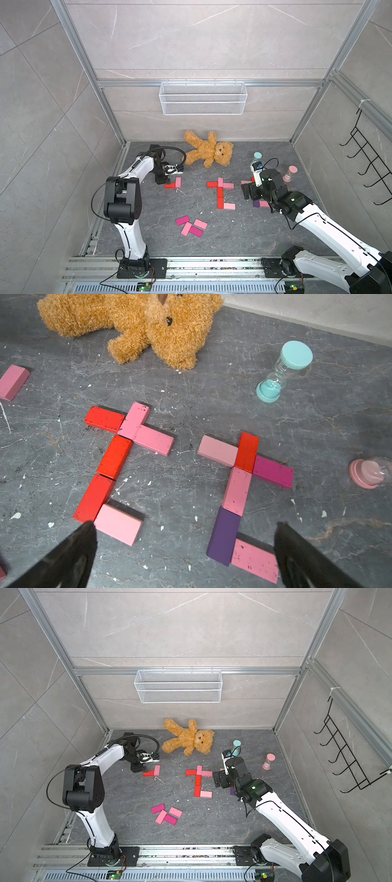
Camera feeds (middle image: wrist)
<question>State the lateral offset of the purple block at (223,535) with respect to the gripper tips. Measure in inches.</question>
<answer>1.9 right</answer>
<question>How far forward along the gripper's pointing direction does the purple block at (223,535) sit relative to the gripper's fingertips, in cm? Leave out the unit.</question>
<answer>9.6</answer>
